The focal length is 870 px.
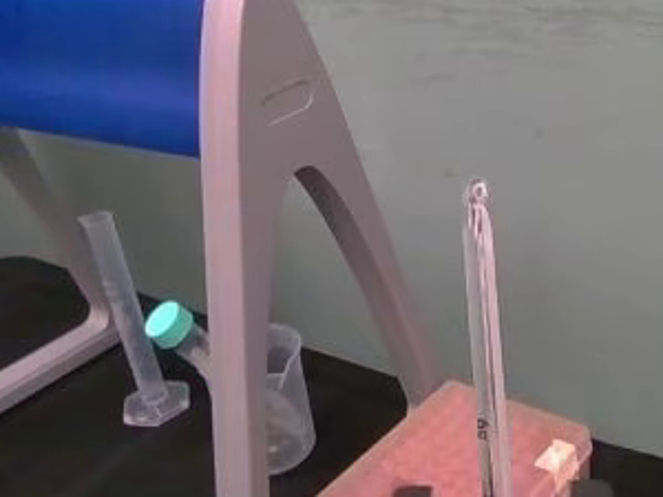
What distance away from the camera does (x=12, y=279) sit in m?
0.78

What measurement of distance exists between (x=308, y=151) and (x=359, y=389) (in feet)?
0.77

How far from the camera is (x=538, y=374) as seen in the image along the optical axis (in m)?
0.83

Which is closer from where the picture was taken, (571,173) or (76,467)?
(76,467)

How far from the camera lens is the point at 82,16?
1.271 feet

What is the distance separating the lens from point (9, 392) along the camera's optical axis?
0.60 m

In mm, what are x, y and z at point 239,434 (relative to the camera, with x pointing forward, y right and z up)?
(362, -36, -75)

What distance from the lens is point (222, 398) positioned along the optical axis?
0.36 meters

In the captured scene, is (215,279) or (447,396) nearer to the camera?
(215,279)

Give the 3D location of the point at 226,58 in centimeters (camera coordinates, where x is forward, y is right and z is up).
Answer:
(32.4, -3.8, 7.0)

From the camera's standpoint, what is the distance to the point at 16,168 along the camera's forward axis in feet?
1.92

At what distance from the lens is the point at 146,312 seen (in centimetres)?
75.5

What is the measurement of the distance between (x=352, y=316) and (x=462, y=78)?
12.87 inches

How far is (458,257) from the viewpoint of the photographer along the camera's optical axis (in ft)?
2.74

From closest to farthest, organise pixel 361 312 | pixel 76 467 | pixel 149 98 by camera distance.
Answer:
1. pixel 149 98
2. pixel 76 467
3. pixel 361 312

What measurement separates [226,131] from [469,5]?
43.1 centimetres

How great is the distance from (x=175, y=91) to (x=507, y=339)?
555 mm

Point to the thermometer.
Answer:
[485,374]
